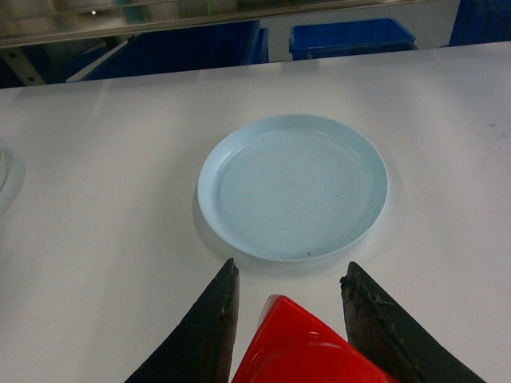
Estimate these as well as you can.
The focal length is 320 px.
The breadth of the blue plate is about 18.6cm.
